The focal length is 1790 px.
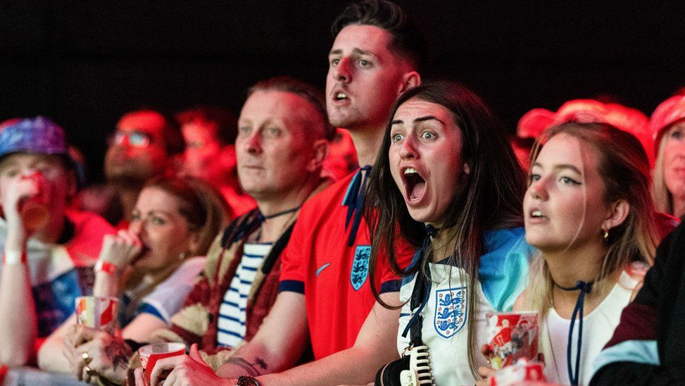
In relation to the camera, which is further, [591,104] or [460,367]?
[591,104]

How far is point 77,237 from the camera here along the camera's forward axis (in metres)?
8.97

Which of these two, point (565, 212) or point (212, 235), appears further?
point (212, 235)

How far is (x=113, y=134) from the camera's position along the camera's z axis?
11593 mm

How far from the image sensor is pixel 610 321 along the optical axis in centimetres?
389

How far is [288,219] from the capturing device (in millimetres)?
7070

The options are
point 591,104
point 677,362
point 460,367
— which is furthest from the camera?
point 591,104

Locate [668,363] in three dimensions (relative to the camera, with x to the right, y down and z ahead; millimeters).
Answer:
(639, 335, 3510)

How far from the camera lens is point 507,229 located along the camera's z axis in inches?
189

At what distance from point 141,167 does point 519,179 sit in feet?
20.5

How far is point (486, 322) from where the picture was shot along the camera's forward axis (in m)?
4.57

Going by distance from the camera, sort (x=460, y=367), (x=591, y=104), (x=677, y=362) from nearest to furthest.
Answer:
(x=677, y=362)
(x=460, y=367)
(x=591, y=104)

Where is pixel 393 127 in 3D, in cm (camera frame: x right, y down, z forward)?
(14, -19, 512)

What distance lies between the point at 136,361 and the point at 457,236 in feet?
6.04

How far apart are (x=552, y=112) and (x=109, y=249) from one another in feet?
9.93

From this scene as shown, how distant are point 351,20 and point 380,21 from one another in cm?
21

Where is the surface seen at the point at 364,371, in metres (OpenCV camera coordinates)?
(0.06, 0.53, 5.32)

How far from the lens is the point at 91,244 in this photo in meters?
8.98

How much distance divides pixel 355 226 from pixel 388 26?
861 millimetres

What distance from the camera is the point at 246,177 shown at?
23.4 feet

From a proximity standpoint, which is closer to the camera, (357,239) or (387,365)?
(387,365)

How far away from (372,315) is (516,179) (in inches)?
28.9

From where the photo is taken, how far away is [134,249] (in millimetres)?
8039
